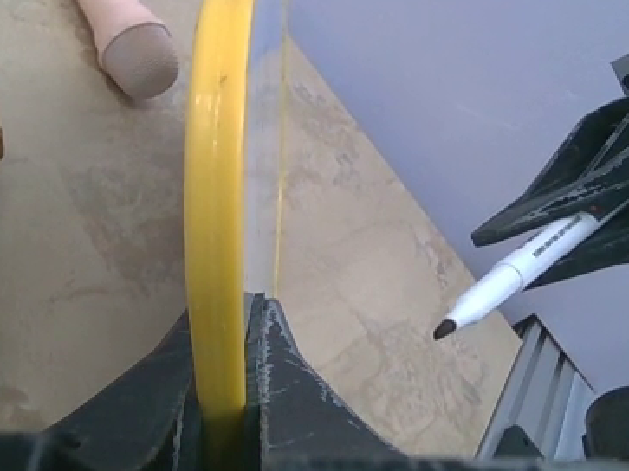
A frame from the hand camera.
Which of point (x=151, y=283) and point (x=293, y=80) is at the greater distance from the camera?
point (x=293, y=80)

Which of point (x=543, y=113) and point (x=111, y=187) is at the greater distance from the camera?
point (x=543, y=113)

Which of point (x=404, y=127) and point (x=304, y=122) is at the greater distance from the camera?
point (x=404, y=127)

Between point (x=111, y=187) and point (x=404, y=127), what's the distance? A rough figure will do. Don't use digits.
four hundred millimetres

